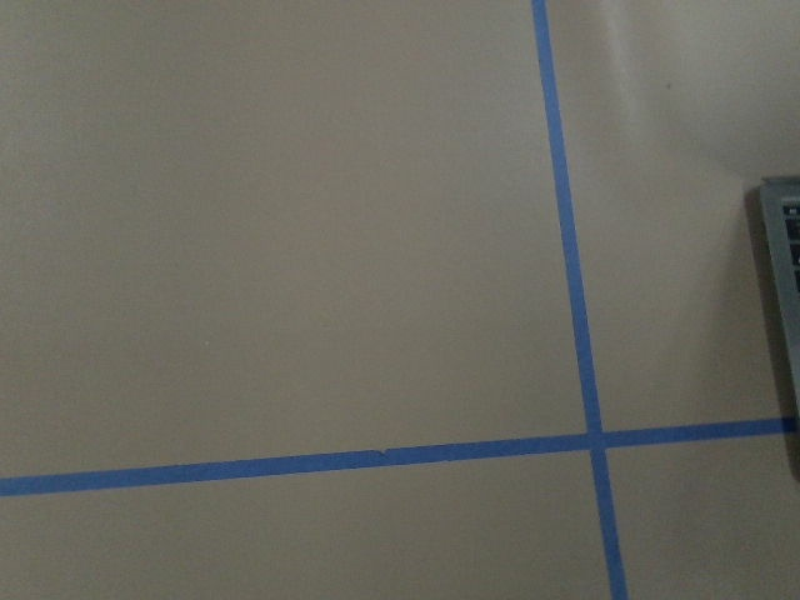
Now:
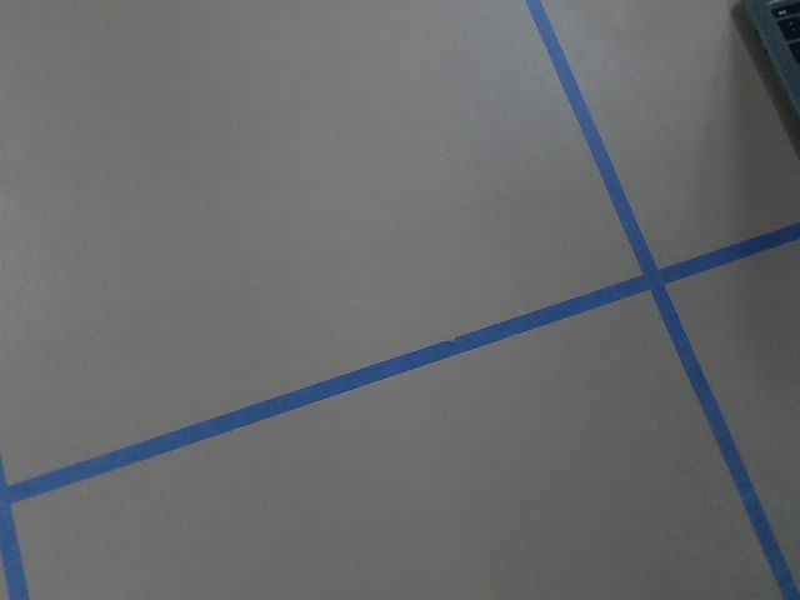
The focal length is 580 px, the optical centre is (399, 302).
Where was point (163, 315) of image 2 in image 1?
[107, 352]
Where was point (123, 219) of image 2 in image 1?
[96, 245]
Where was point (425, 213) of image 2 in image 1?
[392, 316]
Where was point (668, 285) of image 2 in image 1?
[608, 450]
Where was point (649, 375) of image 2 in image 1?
[565, 536]
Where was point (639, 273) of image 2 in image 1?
[583, 430]
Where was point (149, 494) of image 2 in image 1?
[43, 528]
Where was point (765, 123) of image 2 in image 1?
[746, 312]
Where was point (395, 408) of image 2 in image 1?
[308, 505]
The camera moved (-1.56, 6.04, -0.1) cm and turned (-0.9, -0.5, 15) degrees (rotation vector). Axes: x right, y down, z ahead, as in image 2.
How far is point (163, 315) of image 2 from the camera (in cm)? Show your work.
Same point in image 1: (107, 352)
Lens distortion: small
Without the rotation = (107, 352) rotated by (0.9, 0.5, -15) degrees = (135, 415)
Shift in y = 415 - 315 = 100 px
Pixels from centre = 415 - 302 = 113 px
Depth = (focal length · move down - pixels from centre · move ahead) / shift = (580 · 6.04 - 113 · (-0.1)) / 100 = (3503.2 - (-11.3)) / 100 = 3514.5 / 100 = 35.1 cm
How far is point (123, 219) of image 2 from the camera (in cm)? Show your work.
Same point in image 1: (96, 245)
Lens distortion: small
Without the rotation = (96, 245) rotated by (0.9, 0.5, -15) degrees = (97, 316)
Shift in y = 316 - 219 = 97 px
Pixels from centre = 316 - 302 = 14 px
Depth = (focal length · move down - pixels from centre · move ahead) / shift = (580 · 6.04 - 14 · (-0.1)) / 97 = (3503.2 - (-1.4)) / 97 = 3504.6 / 97 = 36.1 cm
